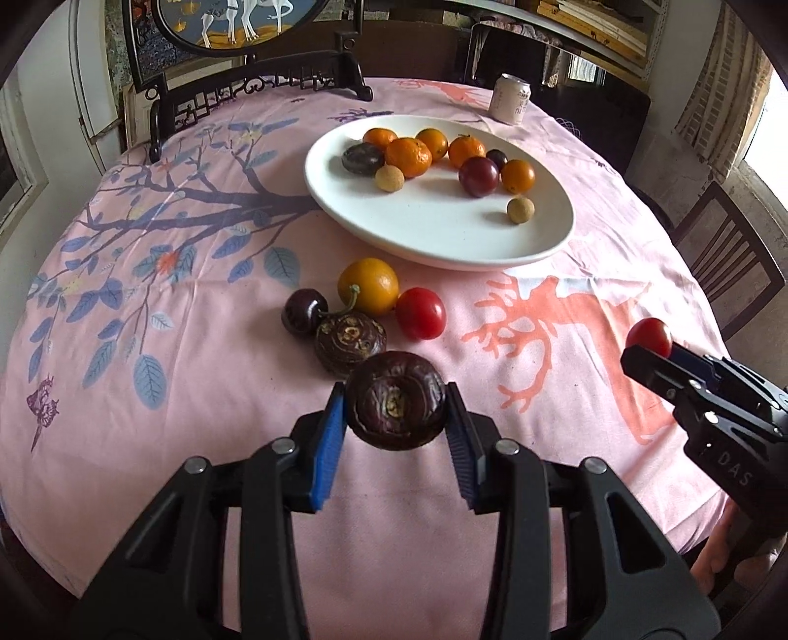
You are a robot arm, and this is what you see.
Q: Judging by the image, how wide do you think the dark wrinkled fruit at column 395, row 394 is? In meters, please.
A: I'd estimate 0.037 m.
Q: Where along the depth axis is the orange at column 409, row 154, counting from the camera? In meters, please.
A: About 0.248 m from the camera.
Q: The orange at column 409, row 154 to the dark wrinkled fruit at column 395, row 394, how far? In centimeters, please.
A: Straight line: 22.3 cm.
